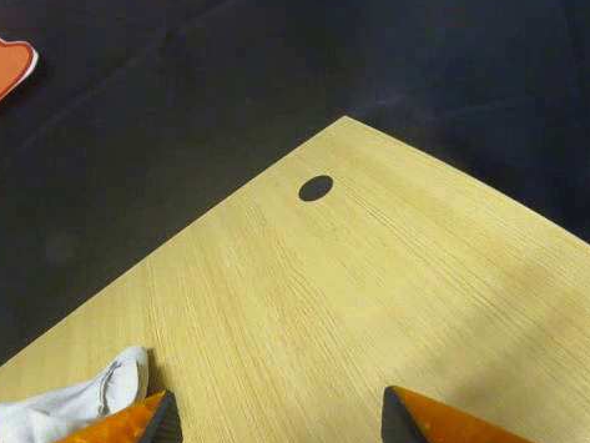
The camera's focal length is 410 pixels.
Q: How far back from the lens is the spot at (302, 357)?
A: I'd say 363 millimetres.
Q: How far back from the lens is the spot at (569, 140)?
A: I'd say 563 millimetres.
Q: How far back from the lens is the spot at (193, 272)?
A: I'd say 554 millimetres.
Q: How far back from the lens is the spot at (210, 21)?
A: I'd say 464 millimetres.
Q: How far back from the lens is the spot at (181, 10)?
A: I'd say 436 millimetres.
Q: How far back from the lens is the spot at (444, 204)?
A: I'd say 421 millimetres.
